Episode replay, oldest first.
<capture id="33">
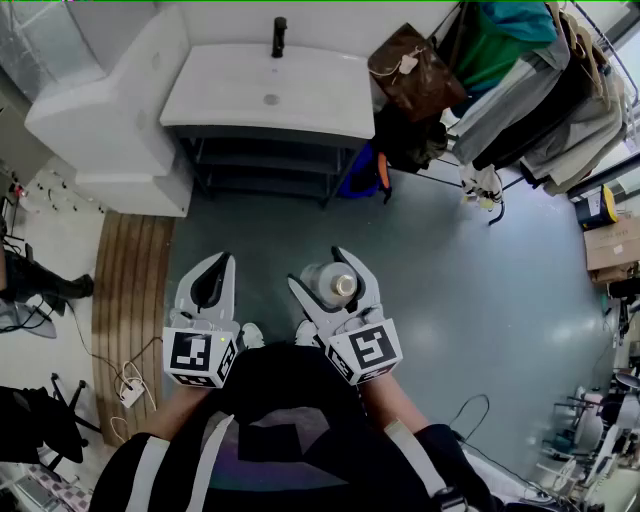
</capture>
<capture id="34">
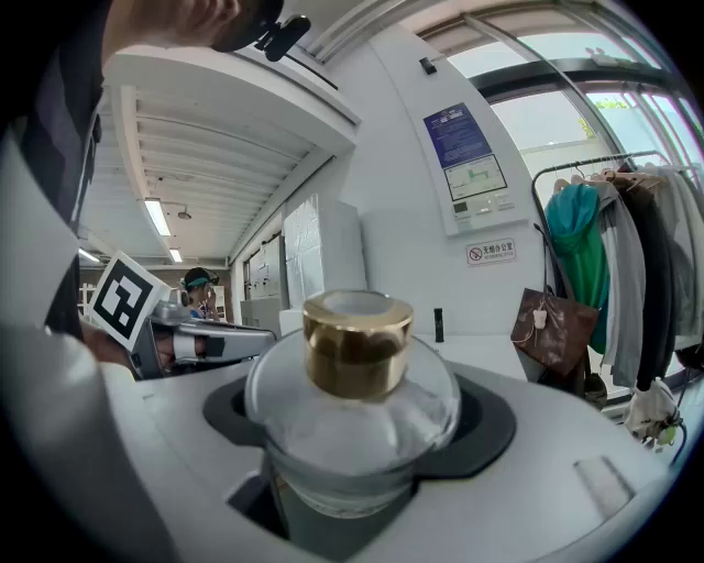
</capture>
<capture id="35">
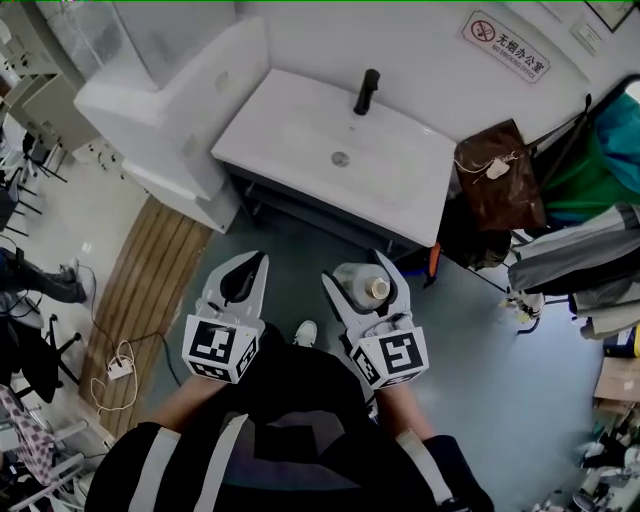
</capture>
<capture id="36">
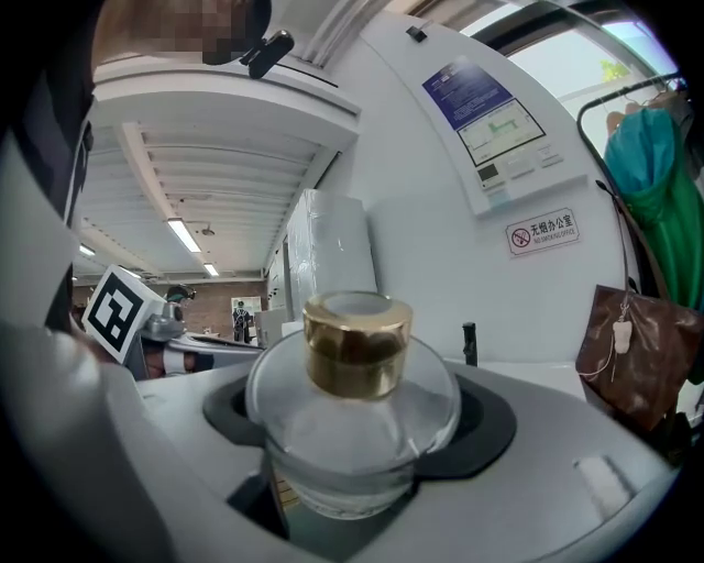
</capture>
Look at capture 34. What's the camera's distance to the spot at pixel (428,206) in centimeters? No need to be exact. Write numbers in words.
eighty-nine centimetres
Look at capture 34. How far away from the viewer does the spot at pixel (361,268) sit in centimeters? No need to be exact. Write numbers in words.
one hundred nine centimetres
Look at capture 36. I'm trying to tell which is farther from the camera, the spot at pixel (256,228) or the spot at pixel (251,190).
the spot at pixel (256,228)
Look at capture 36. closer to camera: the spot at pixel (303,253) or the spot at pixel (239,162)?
the spot at pixel (303,253)
